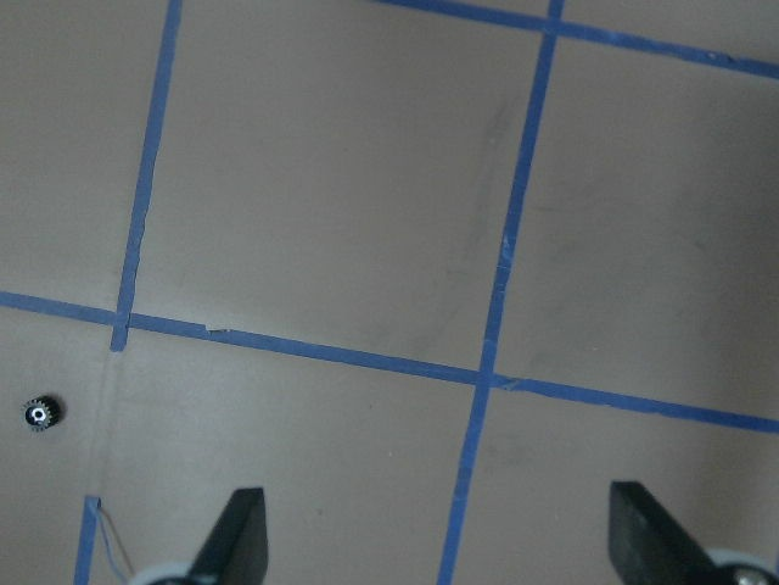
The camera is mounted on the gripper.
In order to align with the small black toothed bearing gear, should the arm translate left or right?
left
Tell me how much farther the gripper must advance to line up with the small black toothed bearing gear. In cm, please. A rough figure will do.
21 cm
